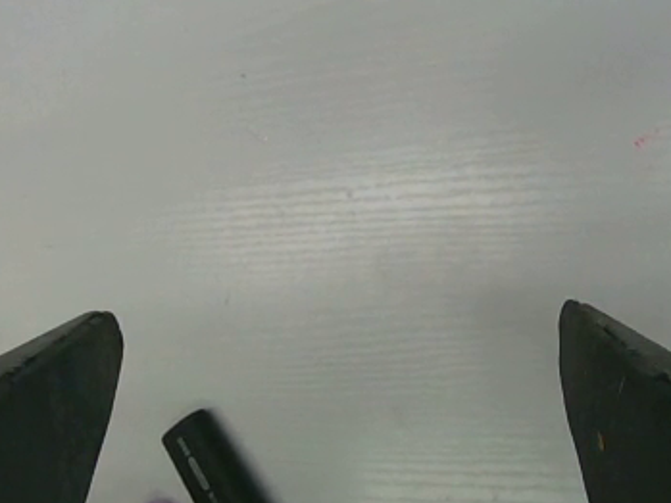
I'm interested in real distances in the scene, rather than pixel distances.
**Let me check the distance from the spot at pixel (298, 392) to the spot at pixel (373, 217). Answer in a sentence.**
The distance from the spot at pixel (298, 392) to the spot at pixel (373, 217) is 7.4 cm.

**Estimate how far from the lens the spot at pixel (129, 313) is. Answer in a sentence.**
The estimated depth of the spot at pixel (129, 313) from the camera is 32.8 cm.

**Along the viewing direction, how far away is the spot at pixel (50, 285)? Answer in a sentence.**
From the viewpoint of this photo, the spot at pixel (50, 285) is 34.7 cm away.

